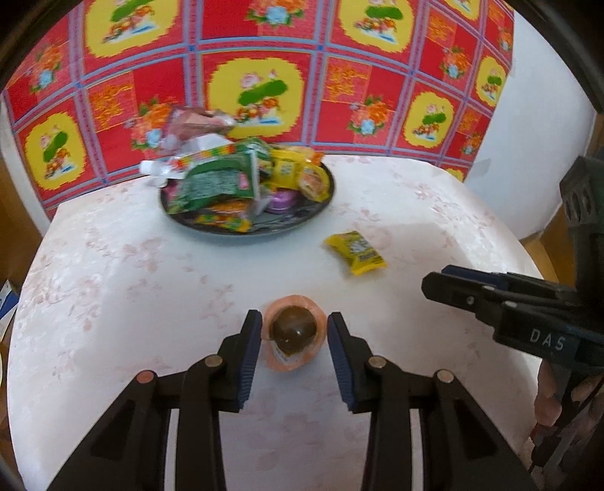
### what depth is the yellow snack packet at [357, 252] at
161 millimeters

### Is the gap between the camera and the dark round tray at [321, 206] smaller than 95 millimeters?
No

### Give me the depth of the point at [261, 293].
153 millimeters

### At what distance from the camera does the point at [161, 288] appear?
145 millimeters

